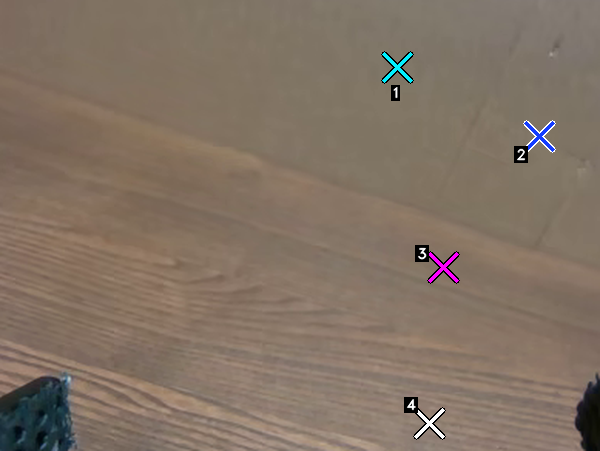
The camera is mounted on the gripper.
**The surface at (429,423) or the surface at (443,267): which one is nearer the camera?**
Should be the surface at (429,423).

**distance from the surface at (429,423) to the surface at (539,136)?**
Close to 397 millimetres.

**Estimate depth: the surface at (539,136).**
Approximately 582 millimetres.

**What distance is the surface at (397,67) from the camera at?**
The surface at (397,67) sits about 564 millimetres away.

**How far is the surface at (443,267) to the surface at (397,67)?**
My estimate is 231 millimetres.

